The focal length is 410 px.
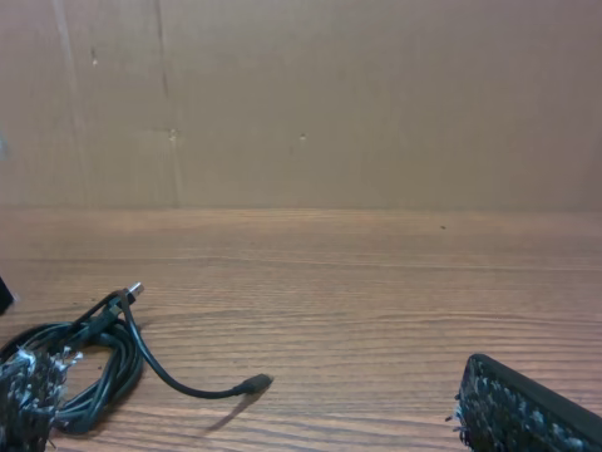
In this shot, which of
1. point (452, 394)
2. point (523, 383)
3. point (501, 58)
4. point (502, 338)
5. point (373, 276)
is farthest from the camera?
point (501, 58)

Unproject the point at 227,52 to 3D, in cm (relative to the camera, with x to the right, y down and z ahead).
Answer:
(-9.9, -23.4, 53.9)

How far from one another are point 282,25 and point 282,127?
0.133 meters

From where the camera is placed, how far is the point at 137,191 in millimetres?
620

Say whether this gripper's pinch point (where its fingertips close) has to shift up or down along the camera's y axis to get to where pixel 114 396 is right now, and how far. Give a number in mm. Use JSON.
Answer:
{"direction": "down", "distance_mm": 94}

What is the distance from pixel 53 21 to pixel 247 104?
283mm

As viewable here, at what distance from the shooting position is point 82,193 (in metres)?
0.619

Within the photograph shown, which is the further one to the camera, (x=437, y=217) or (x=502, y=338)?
(x=437, y=217)

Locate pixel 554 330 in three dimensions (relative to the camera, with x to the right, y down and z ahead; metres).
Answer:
(0.231, 0.096, 0.391)

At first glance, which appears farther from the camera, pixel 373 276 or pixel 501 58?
pixel 501 58

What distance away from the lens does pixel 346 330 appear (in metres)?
0.383

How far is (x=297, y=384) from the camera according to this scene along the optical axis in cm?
32.4

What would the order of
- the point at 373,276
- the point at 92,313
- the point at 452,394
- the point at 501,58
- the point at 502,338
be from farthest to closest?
the point at 501,58, the point at 373,276, the point at 502,338, the point at 92,313, the point at 452,394

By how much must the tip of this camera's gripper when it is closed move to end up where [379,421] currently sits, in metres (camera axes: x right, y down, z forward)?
(0.064, 0.105, 0.202)

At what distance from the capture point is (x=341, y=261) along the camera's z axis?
0.492m

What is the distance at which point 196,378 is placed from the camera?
1.063ft

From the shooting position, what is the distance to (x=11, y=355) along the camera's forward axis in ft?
1.025

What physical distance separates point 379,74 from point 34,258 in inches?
20.05

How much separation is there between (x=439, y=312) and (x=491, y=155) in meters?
0.302

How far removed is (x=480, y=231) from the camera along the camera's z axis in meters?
0.572

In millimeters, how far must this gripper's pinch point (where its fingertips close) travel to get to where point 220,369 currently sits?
260

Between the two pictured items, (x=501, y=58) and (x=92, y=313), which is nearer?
(x=92, y=313)

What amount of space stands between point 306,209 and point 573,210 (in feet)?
1.311

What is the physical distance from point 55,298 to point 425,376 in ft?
1.218

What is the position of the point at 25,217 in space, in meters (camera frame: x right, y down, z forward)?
(-0.425, -0.013, 0.591)

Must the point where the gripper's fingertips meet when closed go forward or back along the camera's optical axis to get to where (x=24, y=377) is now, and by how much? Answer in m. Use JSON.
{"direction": "back", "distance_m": 0.019}

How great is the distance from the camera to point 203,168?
0.608 m
